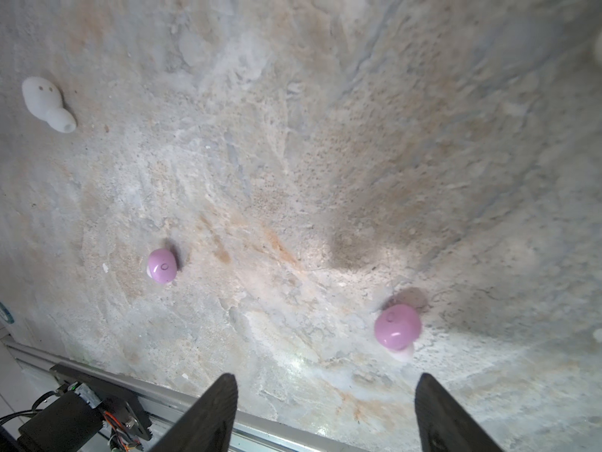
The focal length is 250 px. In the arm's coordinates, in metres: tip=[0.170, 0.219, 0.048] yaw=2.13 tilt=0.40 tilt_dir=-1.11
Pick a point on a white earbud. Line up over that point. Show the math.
White earbud: pixel (47, 104)
Going straight down, the gripper lands at: (355, 316)
Offset right in the image ~ -0.181 m
Offset up in the image ~ 0.092 m
Image right, in the arm's axes = (cos(yaw), sin(yaw)) = (cos(2.13), sin(2.13)) = (-0.531, 0.848)
Image up, in the arm's axes = (-sin(yaw), cos(yaw)) = (-0.848, -0.531)
Move = offset right * image right + offset up * image up = -0.181 * (-0.531, 0.848) + 0.092 * (-0.848, -0.531) = (0.018, -0.202) m
New position = tip + move = (0.170, 0.219) + (0.018, -0.202) = (0.188, 0.017) m
Distance to move = sqrt(0.018**2 + (-0.202)**2) = 0.203 m
Lined up to begin with (within 0.02 m)? 0.203 >= 0.02, so no
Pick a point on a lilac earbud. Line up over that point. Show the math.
Lilac earbud: pixel (397, 326)
Going straight down, the gripper lands at: (355, 316)
Offset right in the image ~ 0.022 m
Offset up in the image ~ 0.010 m, after correcting for the viewing angle (in raw pixels, the point is below the landing spot)
Image right, in the arm's axes = (cos(yaw), sin(yaw)) = (cos(2.13), sin(2.13)) = (-0.531, 0.848)
Image up, in the arm's axes = (-sin(yaw), cos(yaw)) = (-0.848, -0.531)
Move = offset right * image right + offset up * image up = 0.022 * (-0.531, 0.848) + 0.010 * (-0.848, -0.531) = (-0.020, 0.013) m
New position = tip + move = (0.170, 0.219) + (-0.020, 0.013) = (0.150, 0.232) m
Distance to move = sqrt((-0.020)**2 + 0.013**2) = 0.024 m
Lined up to begin with (within 0.02 m)? 0.024 >= 0.02, so no
